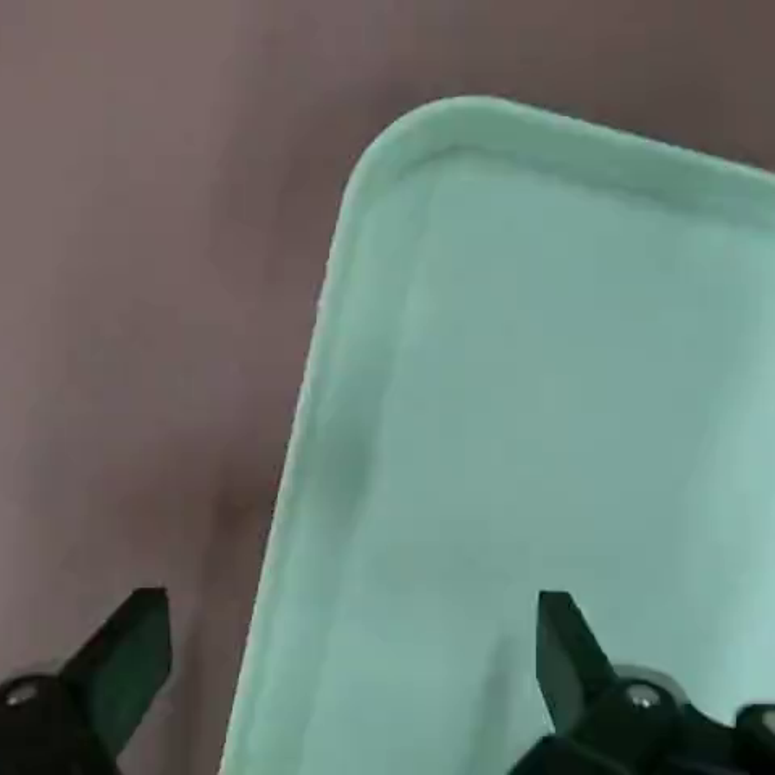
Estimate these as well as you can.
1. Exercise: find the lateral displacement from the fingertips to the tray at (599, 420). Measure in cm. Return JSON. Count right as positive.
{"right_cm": 6.9}
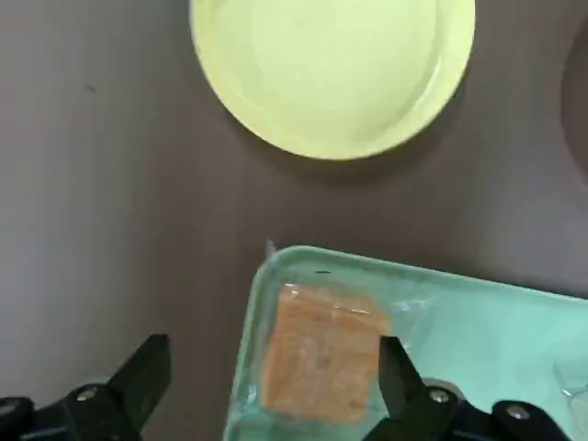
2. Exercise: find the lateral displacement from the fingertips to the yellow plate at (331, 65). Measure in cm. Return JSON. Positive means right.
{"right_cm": 3.1}
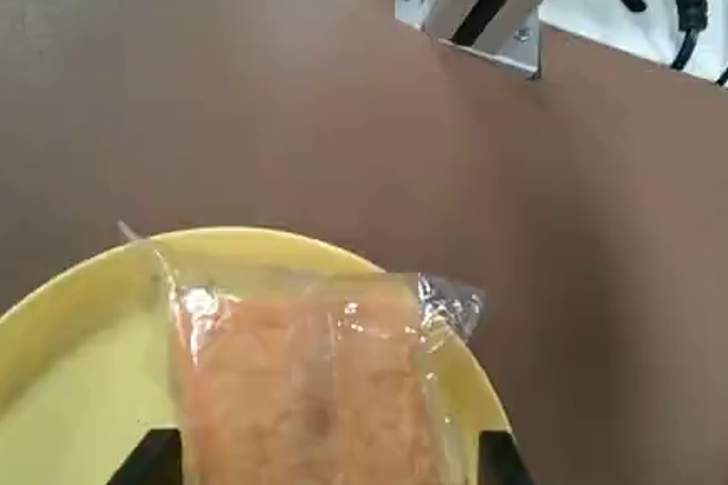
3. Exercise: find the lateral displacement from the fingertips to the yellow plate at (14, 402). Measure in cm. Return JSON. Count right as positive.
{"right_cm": -9.5}
